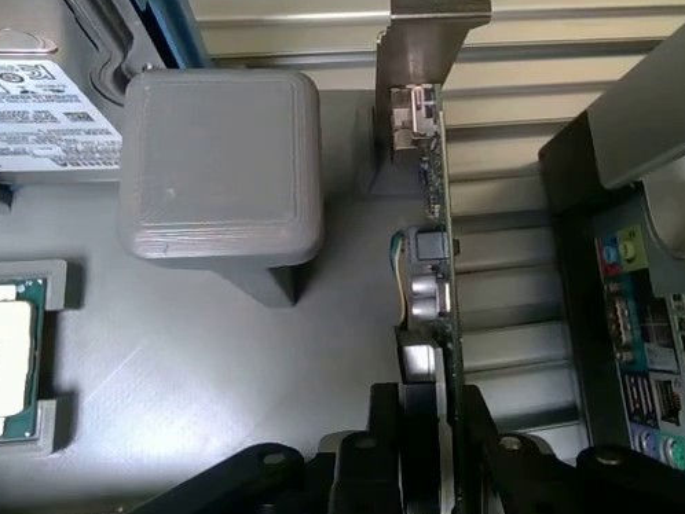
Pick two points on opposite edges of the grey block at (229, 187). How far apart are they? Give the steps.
Physical size: about 2.8 cm
Opposite edges: (119, 185), (321, 189)
Size in the image = sqrt((321 - 119)^2 + (189 - 185)^2) = 202 px
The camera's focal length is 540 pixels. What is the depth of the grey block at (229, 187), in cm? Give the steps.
Distance from the camera = focal length * physical size / size in the image = 540 * 2.8 / 202 = 7.5 cm
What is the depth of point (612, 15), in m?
0.27
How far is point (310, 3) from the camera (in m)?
0.25
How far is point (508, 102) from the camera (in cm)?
24.8
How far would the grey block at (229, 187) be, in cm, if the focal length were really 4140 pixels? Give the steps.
Distance from the camera = focal length * physical size / size in the image = 4140 * 2.8 / 202 = 57.4 cm
